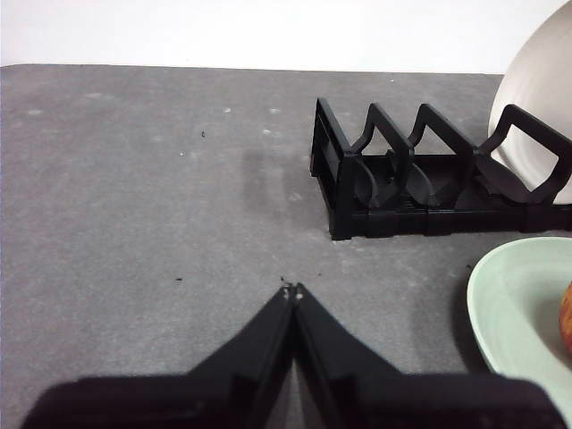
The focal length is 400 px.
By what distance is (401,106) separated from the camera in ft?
1.996

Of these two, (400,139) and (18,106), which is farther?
(18,106)

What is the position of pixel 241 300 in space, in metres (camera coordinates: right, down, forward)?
(-0.035, 0.059, 0.278)

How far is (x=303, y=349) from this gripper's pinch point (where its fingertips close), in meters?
0.034

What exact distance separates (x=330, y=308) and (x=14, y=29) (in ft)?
2.284

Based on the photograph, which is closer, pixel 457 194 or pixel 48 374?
pixel 48 374

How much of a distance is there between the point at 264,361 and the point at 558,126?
423 millimetres

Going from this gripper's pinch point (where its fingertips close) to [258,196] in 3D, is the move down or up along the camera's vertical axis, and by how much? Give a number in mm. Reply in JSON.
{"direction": "up", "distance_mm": 45}

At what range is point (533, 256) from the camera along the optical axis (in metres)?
0.305

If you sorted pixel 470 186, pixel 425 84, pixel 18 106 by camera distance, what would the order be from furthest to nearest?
pixel 425 84 → pixel 18 106 → pixel 470 186

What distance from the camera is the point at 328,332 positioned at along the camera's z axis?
9.5cm

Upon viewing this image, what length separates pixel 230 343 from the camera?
0.091 metres

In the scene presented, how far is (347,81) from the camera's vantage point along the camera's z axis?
691 millimetres

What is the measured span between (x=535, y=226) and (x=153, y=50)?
0.625 metres

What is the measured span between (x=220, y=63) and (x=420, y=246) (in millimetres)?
528

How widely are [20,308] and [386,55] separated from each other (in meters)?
0.682

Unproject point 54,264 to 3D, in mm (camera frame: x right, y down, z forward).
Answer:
(-172, 36, 296)

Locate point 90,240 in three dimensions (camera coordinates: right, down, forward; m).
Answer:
(-0.158, 0.020, 0.319)

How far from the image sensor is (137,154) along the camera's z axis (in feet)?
1.438

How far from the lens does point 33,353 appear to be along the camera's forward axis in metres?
0.236

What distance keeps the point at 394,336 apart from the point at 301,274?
7.9 cm

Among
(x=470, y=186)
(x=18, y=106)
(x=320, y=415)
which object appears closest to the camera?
(x=320, y=415)

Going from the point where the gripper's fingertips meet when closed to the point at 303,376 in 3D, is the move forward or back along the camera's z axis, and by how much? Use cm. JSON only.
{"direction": "back", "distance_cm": 3.0}

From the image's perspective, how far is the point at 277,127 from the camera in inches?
20.51

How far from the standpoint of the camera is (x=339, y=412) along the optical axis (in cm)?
6.6

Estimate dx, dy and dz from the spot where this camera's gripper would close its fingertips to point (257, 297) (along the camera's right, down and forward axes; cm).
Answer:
(-2.4, 3.0, 14.9)

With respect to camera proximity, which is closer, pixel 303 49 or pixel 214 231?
pixel 214 231
